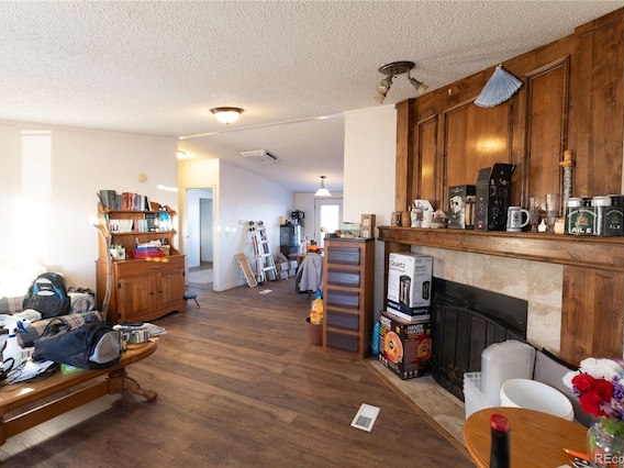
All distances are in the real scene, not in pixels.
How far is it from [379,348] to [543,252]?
1891mm

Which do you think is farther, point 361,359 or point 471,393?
point 361,359

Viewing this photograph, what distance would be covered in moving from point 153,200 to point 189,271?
341 centimetres

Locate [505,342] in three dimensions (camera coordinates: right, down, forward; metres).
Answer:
(1.28, 0.72, 2.04)

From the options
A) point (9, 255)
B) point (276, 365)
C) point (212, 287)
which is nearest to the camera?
point (276, 365)

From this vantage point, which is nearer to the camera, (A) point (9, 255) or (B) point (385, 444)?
(B) point (385, 444)

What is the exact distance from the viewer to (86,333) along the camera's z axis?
2107mm

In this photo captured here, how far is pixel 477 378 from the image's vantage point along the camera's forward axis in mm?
2166

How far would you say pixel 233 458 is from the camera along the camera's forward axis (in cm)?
190

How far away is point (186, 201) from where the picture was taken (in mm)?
6781

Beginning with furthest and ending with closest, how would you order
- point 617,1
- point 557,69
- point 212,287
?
1. point 212,287
2. point 557,69
3. point 617,1

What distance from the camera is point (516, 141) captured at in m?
2.09

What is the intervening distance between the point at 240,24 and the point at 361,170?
2035 millimetres

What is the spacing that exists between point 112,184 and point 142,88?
2168 mm

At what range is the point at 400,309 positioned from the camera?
116 inches

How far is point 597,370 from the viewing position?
40.4 inches

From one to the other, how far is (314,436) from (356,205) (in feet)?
7.64

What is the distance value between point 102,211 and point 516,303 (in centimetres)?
480

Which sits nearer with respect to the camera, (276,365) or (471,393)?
(471,393)

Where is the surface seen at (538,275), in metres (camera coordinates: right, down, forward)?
(1.45, 0.26, 1.97)

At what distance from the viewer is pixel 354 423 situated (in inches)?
87.3

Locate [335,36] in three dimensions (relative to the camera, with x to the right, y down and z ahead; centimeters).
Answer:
(15, -126, 198)

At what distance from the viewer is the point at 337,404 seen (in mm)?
2444
